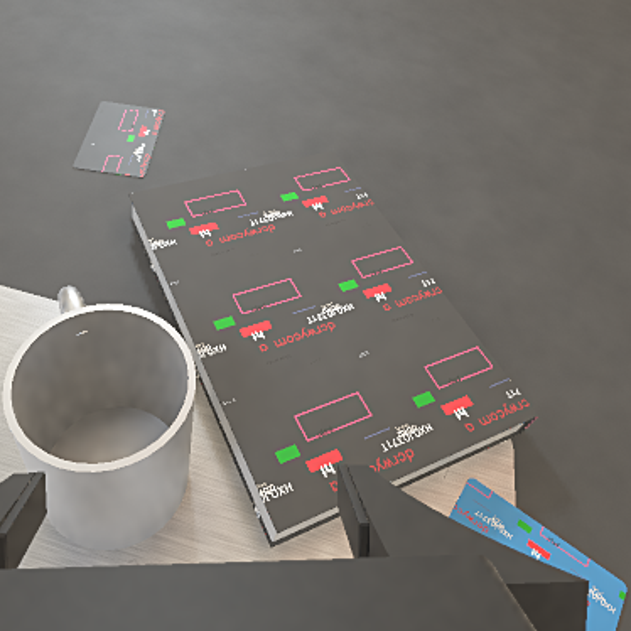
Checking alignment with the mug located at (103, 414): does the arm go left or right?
I'd say left.
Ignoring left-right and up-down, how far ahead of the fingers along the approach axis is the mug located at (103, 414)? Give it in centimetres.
17.6 centimetres.
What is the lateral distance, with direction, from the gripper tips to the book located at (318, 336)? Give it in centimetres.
5.9 centimetres right to line up with the book located at (318, 336).
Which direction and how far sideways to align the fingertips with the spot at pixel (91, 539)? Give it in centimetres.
That's 5.4 centimetres left.
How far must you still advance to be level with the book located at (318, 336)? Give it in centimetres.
Around 20.2 centimetres forward.
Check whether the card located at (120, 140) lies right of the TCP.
No
